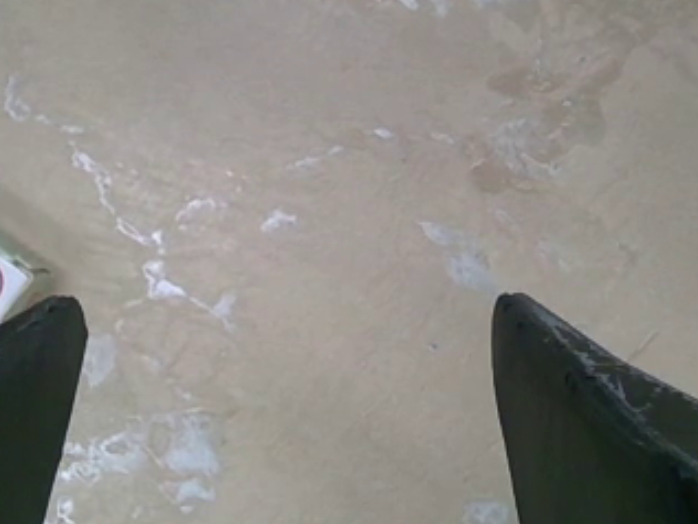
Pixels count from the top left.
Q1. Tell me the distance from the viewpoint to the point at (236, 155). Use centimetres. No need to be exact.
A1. 32 cm

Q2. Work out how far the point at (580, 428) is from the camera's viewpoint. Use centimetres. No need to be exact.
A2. 10 cm

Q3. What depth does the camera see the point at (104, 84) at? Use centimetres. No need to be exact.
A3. 32 cm

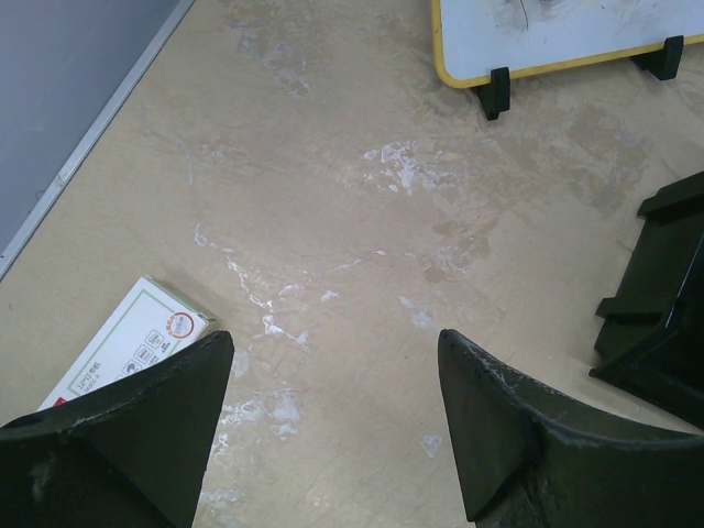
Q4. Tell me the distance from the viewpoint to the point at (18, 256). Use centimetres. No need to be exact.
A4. 32 cm

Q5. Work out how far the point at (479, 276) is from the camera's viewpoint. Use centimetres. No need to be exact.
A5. 33 cm

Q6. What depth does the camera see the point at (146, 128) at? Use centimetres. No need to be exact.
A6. 33 cm

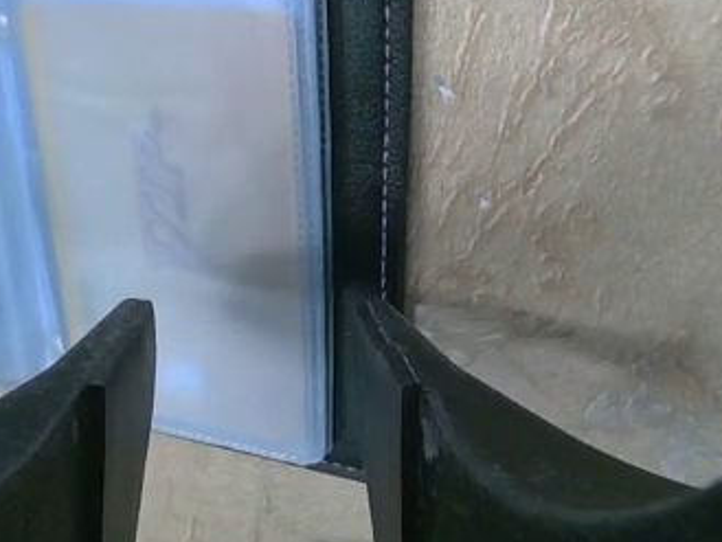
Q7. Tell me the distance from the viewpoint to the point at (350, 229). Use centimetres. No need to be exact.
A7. 15 cm

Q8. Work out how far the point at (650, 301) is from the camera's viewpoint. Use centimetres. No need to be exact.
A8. 15 cm

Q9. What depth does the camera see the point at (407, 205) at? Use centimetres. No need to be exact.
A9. 15 cm

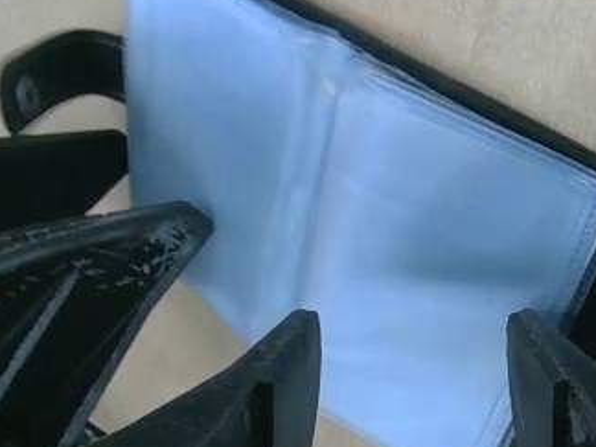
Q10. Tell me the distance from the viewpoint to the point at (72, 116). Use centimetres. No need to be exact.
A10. 27 cm

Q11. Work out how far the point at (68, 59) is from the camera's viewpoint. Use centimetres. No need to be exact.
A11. 22 cm

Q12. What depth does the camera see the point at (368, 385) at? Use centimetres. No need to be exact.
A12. 18 cm

